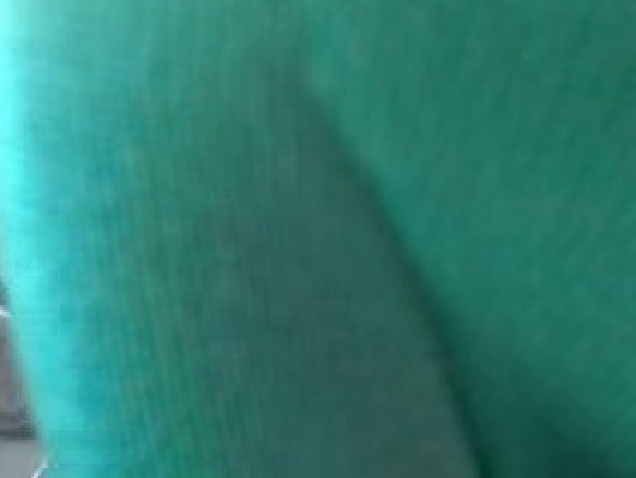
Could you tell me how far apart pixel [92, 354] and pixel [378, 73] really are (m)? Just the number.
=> 0.023
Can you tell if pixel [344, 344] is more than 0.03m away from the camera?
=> Yes.
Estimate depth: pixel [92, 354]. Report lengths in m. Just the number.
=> 0.054
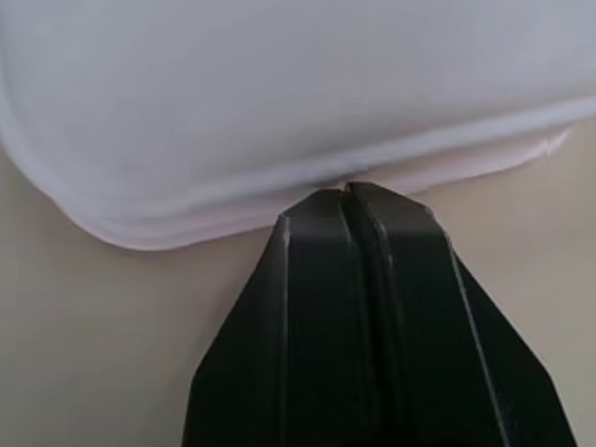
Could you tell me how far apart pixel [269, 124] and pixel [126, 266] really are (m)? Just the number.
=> 0.030
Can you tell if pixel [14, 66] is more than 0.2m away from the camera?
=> No.
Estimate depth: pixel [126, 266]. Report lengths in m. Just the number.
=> 0.101
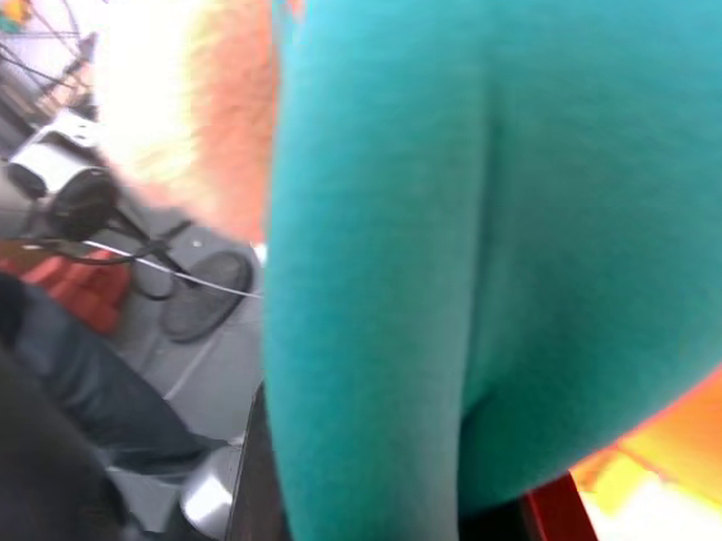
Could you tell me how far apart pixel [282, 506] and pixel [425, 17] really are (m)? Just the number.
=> 0.056
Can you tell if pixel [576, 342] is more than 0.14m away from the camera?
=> No.
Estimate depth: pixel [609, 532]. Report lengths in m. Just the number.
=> 0.236
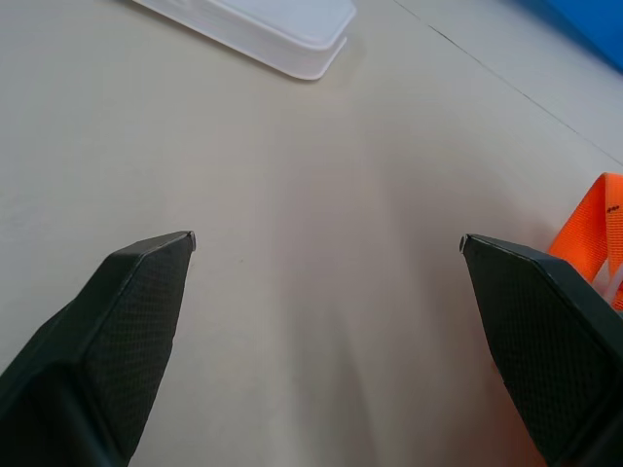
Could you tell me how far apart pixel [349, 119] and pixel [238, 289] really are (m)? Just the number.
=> 0.122
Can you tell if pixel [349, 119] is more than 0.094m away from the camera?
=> Yes.
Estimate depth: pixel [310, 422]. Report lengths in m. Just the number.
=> 0.123
